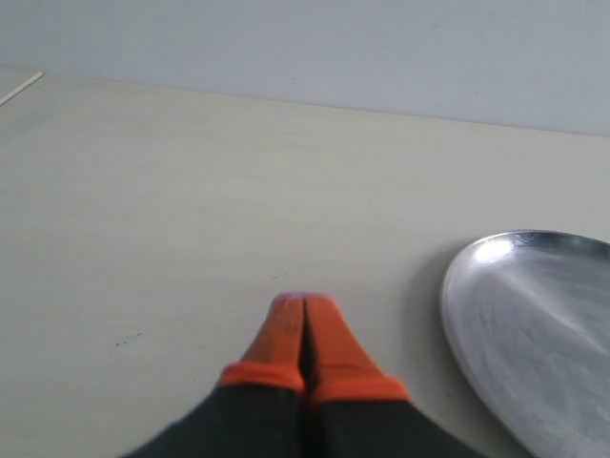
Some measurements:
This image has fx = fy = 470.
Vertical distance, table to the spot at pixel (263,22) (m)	0.102
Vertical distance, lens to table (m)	0.265
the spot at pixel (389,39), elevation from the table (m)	0.099
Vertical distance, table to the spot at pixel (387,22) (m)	0.119
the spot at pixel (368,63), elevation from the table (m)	0.066
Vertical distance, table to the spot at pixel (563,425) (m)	0.000
